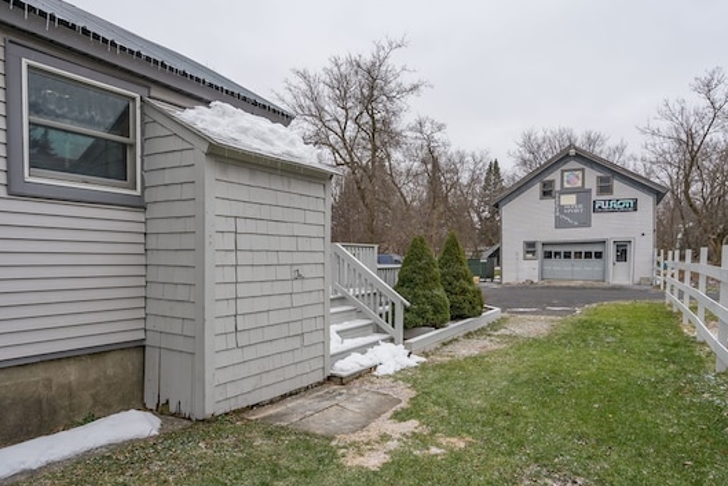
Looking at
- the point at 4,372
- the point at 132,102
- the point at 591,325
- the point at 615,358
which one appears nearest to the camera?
the point at 4,372

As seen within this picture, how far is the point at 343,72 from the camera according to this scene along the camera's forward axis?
22410 millimetres

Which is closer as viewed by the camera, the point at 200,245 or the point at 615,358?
the point at 200,245

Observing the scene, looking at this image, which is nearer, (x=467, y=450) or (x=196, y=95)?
(x=467, y=450)

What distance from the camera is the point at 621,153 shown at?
36.8 metres

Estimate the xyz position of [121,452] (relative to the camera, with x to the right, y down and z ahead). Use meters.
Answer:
(-1.77, 1.53, 3.25)

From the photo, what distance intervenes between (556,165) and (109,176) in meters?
21.9

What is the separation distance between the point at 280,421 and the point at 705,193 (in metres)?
28.9

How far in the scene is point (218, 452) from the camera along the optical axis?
3205 millimetres

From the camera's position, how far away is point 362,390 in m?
4.85

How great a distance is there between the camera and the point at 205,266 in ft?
12.4

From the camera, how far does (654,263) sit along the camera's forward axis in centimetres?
1980

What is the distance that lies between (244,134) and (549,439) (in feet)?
12.6

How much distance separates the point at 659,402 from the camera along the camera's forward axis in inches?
164

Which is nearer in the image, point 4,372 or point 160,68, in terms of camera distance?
point 4,372

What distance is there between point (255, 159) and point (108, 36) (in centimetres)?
160

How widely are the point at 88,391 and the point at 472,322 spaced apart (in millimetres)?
6586

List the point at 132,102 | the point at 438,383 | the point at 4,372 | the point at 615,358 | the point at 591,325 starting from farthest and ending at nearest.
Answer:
the point at 591,325 > the point at 615,358 > the point at 438,383 > the point at 132,102 > the point at 4,372

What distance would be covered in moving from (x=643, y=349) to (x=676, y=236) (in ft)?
103

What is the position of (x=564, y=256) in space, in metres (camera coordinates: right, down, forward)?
(9.99, 0.68, 21.66)

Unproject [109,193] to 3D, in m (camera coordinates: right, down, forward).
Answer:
(-2.24, -0.44, 3.91)

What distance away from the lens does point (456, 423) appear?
3.75m

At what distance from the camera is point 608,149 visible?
121 feet
